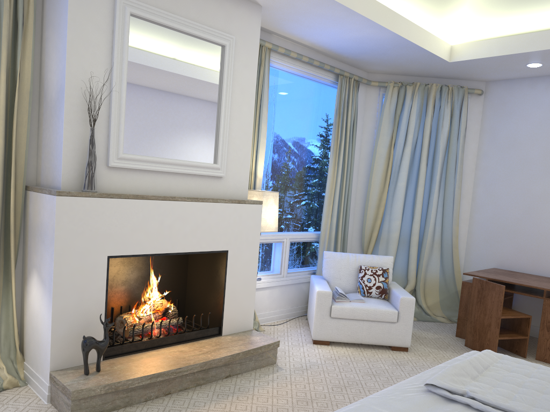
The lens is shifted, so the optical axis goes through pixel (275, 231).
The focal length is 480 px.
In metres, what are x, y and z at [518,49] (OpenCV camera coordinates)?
(2.01, -1.50, 3.92)

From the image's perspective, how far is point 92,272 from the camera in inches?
103

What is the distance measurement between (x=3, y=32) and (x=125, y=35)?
0.62 meters

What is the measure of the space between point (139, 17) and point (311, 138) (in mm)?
2206

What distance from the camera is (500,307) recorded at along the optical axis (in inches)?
149

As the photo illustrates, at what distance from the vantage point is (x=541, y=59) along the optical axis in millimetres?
4047

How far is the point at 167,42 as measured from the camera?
2864 mm

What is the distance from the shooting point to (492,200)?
4889mm

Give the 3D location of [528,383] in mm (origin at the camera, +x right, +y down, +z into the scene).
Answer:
(1010, 606, 1896)

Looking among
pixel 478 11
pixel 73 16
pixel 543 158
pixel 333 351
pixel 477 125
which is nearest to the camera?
pixel 73 16

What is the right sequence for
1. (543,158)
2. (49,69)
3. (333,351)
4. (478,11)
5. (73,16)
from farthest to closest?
1. (543,158)
2. (478,11)
3. (333,351)
4. (49,69)
5. (73,16)

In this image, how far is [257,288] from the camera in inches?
165

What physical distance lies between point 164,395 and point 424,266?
10.5ft

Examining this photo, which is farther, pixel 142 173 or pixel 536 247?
pixel 536 247

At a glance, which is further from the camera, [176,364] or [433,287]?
[433,287]

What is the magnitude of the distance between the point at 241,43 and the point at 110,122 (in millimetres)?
1141

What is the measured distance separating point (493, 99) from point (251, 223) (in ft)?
10.2

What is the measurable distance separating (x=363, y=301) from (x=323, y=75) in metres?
2.12

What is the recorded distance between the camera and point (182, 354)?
2928 millimetres

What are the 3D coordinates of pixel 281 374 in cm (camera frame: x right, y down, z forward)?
(4, 96, 319)

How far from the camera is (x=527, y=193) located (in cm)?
466

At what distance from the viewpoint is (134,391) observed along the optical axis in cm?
258

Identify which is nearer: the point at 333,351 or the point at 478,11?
the point at 333,351
